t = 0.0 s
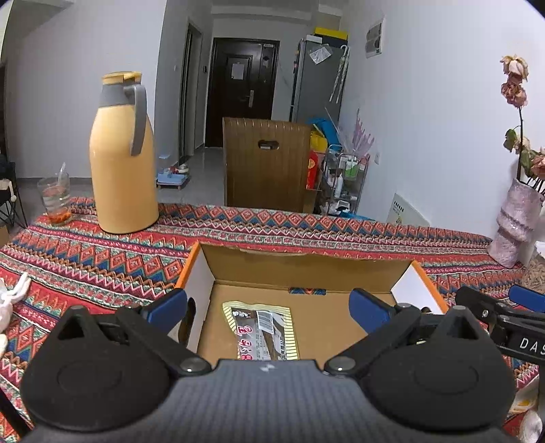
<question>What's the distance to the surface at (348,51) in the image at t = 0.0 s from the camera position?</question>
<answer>2310 mm</answer>
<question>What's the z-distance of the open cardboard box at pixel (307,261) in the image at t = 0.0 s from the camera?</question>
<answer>349 mm</answer>
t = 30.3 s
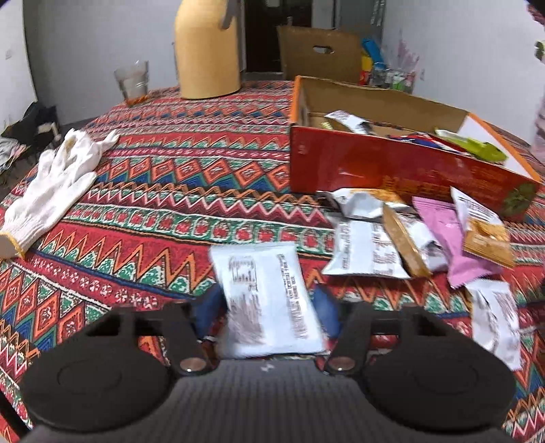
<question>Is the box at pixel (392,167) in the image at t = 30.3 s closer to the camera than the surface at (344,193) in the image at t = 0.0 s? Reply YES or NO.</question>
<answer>YES</answer>
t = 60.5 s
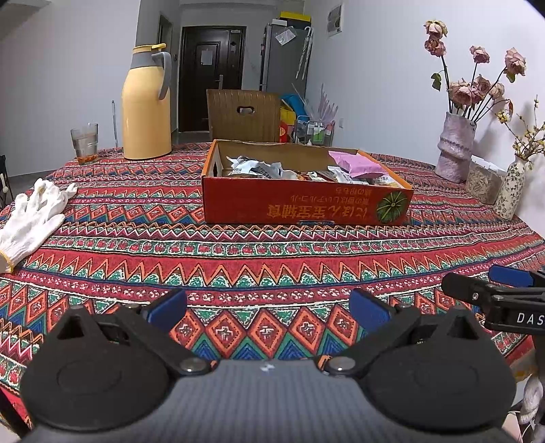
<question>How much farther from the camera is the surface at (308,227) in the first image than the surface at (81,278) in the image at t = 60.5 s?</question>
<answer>326 mm</answer>
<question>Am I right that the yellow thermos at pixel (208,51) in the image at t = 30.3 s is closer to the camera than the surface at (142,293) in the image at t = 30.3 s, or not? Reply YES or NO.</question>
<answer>NO</answer>
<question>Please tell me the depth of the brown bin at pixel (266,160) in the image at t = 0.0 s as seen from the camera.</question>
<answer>1067 mm</answer>
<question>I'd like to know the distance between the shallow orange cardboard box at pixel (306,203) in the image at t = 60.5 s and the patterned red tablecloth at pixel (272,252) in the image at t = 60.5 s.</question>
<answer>88 mm</answer>
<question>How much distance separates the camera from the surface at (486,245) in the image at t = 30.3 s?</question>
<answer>147 mm</answer>
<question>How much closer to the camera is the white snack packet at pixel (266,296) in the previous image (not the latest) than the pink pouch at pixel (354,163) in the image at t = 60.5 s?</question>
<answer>232 mm</answer>
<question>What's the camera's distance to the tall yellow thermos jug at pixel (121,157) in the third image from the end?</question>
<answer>383 mm</answer>
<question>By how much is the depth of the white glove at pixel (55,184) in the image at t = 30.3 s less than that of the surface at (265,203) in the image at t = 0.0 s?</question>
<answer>896 mm</answer>
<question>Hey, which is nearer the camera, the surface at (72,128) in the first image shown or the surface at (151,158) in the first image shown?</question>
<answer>the surface at (151,158) in the first image shown</answer>
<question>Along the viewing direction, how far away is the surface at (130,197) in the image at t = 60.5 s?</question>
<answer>402 mm</answer>
